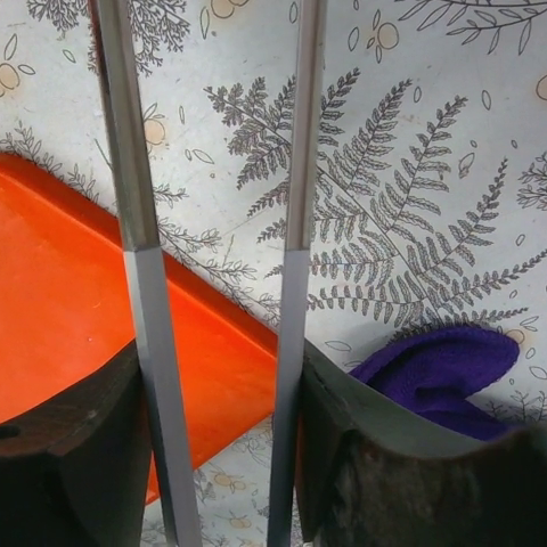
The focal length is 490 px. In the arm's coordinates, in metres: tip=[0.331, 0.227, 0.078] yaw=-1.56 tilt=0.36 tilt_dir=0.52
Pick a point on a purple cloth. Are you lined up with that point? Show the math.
Purple cloth: at (435, 367)
Going straight down, the gripper lands at: (254, 231)
Offset right in the image ≈ 0.082 m
Offset up in the image ≈ -0.053 m
Image right, in the arm's axes = (cos(yaw), sin(yaw)) = (cos(-1.56), sin(-1.56)) = (0.011, -1.000)
Image up, in the arm's axes = (-sin(yaw), cos(yaw)) = (1.000, 0.011)
Move = offset right × image right + offset up × image up = 0.082 × (0.011, -1.000) + (-0.053) × (1.000, 0.011) = (-0.052, -0.083) m
Target = tip + move = (0.331, 0.227) + (-0.052, -0.083) = (0.279, 0.144) m
Length of the move = √((-0.052)² + (-0.083)²) = 0.098 m
Lined up (within 0.02 m)? 0.098 ≥ 0.02, so no
